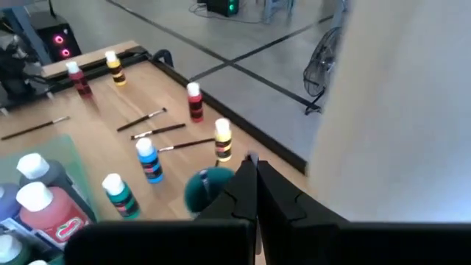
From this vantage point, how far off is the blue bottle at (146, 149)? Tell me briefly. Looks like 417 mm.
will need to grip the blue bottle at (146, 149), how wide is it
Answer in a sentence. It measures about 31 mm.
